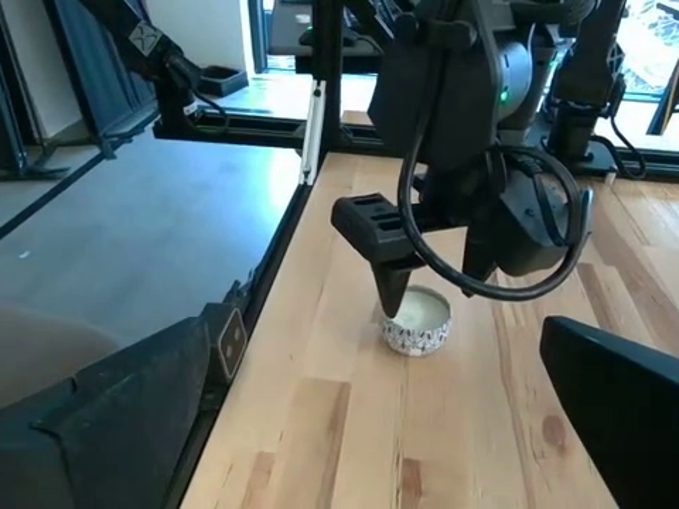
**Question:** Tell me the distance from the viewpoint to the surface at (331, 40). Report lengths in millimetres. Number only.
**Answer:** 618

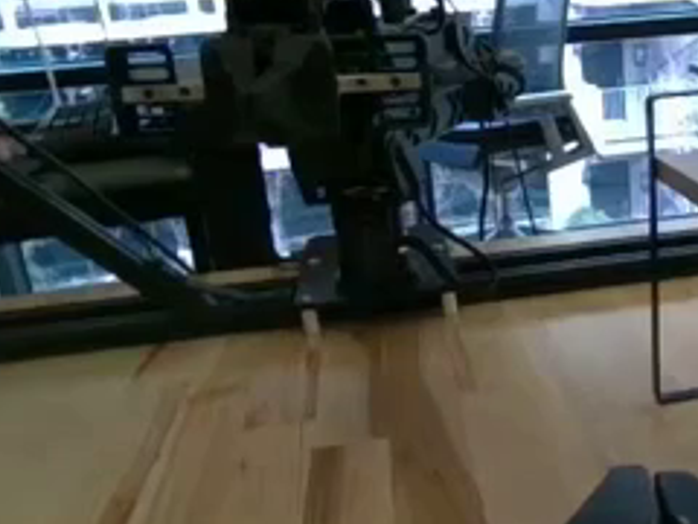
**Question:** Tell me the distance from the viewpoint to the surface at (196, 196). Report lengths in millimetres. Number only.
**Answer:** 1168

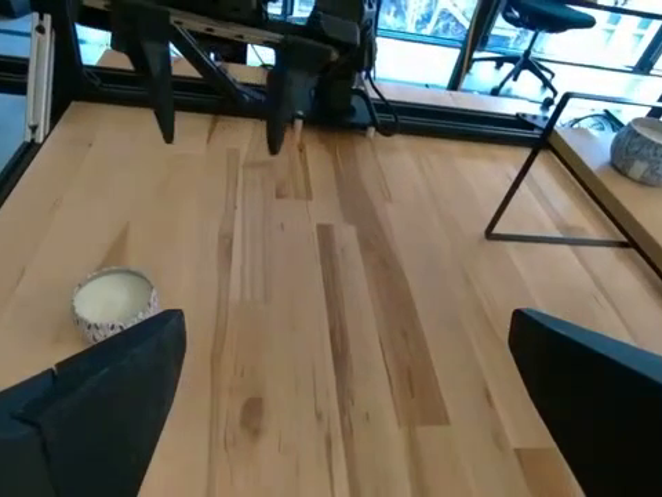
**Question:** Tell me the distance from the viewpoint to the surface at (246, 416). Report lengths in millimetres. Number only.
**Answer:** 323

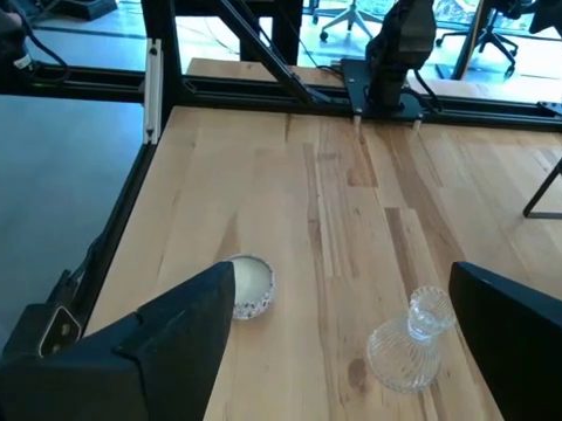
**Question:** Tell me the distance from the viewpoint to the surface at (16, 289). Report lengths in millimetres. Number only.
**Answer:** 1336

